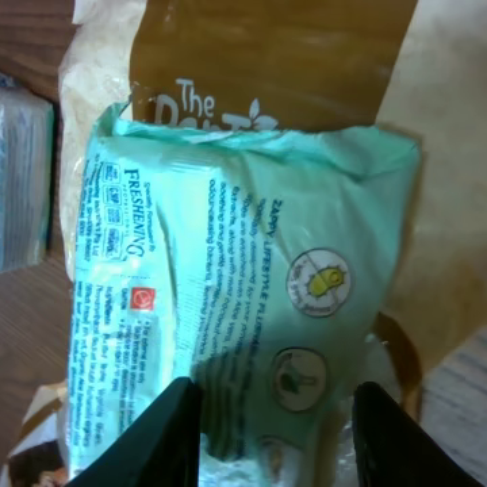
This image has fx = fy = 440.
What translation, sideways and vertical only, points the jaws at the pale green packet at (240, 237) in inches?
left 0.4, up 1.4

